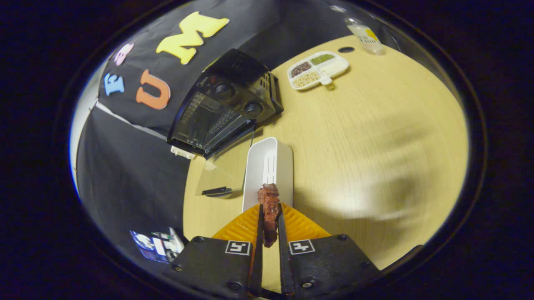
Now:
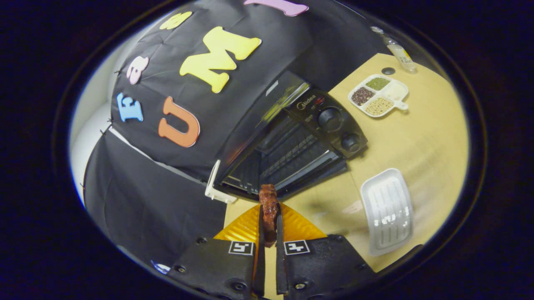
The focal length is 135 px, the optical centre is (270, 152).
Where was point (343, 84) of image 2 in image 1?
[297, 58]
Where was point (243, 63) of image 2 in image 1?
[209, 40]
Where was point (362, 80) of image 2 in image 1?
[309, 55]
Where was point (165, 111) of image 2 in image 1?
[142, 82]
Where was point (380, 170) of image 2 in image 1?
[280, 137]
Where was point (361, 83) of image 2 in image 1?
[307, 58]
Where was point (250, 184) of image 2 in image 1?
[196, 140]
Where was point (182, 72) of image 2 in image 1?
[158, 50]
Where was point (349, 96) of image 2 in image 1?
[290, 69]
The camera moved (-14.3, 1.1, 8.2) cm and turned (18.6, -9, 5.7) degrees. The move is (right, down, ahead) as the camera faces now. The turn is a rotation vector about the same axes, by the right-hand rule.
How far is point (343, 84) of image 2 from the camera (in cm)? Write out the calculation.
In image 1: (297, 58)
Lens distortion: too large to triangulate
Depth ≈ 38.4 cm
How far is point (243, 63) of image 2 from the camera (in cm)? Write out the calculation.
In image 1: (209, 40)
Lens distortion: too large to triangulate
Depth ≈ 43.2 cm
